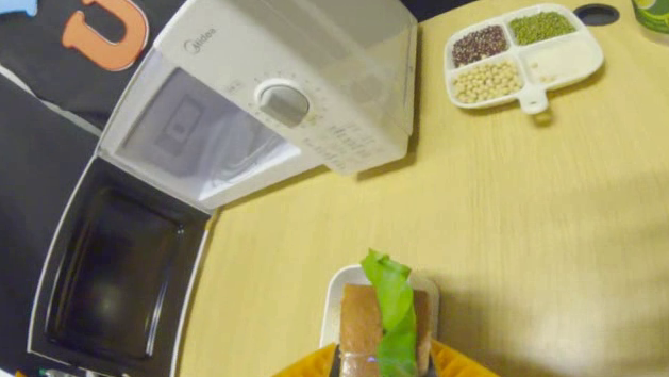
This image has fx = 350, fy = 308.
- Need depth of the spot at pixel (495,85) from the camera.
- Approximately 283 mm
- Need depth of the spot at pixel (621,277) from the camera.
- Approximately 138 mm
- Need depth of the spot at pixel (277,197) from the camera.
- Approximately 453 mm
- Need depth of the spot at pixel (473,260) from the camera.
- Approximately 220 mm
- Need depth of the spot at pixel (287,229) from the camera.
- Approximately 398 mm
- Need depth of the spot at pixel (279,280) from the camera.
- Approximately 360 mm
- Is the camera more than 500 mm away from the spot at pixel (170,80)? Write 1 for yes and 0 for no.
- 0
